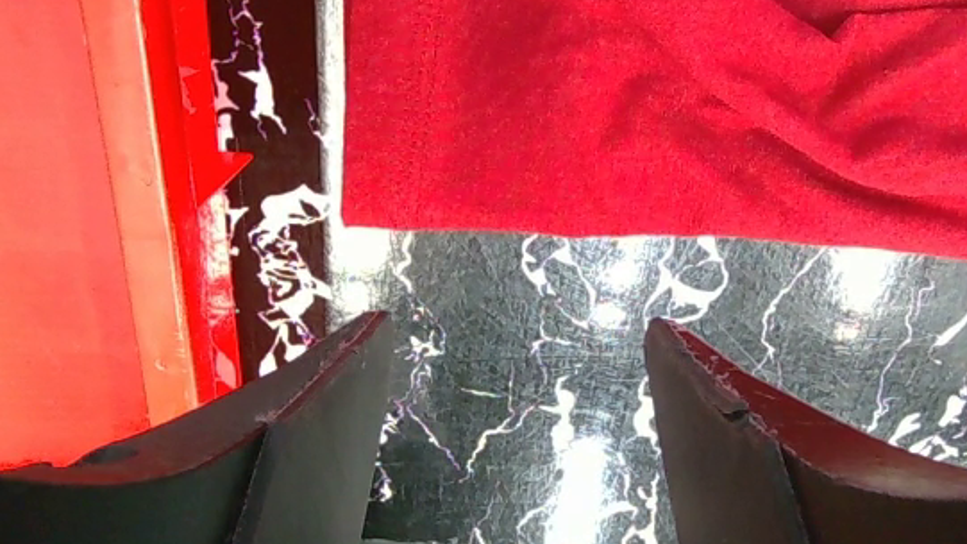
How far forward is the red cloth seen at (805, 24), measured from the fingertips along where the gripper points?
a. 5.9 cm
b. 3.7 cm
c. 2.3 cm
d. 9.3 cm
d
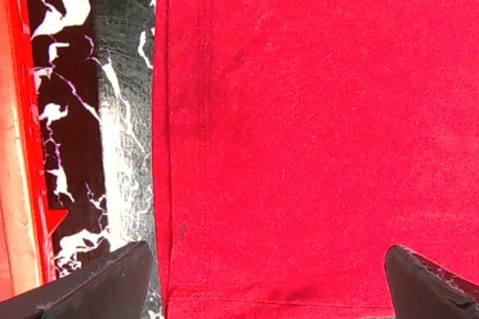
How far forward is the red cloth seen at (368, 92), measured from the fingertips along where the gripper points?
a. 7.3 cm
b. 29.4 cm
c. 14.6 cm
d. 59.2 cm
c
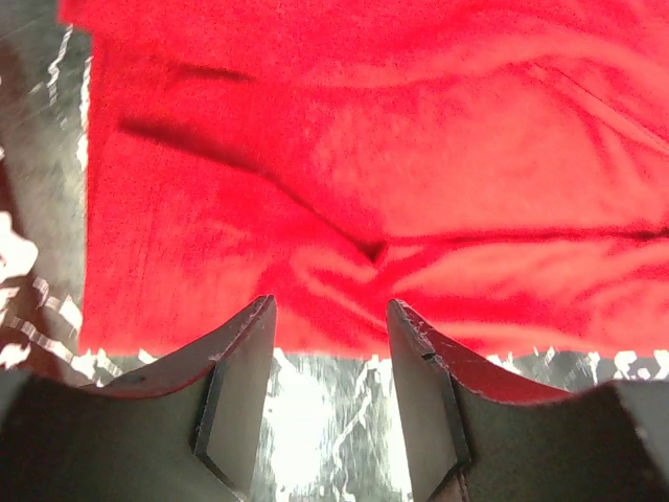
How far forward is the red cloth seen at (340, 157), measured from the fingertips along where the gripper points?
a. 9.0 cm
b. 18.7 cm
a
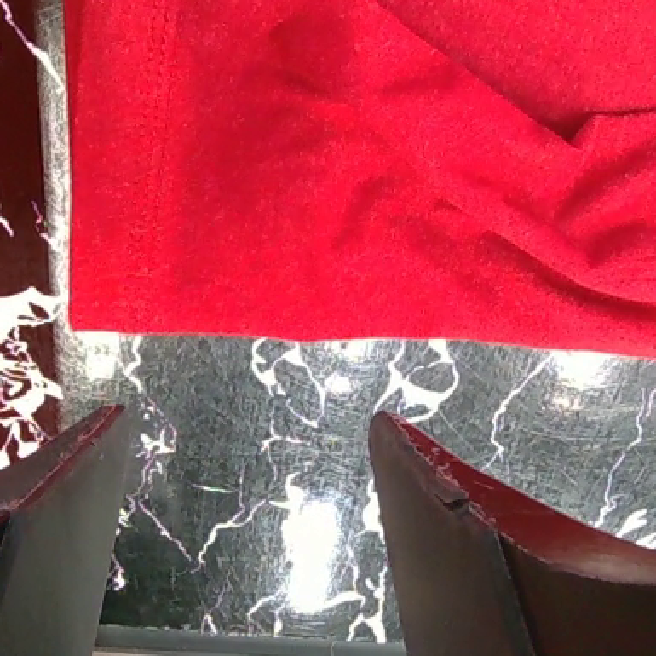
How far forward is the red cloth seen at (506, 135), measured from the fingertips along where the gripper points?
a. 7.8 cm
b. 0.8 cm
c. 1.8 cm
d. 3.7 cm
a
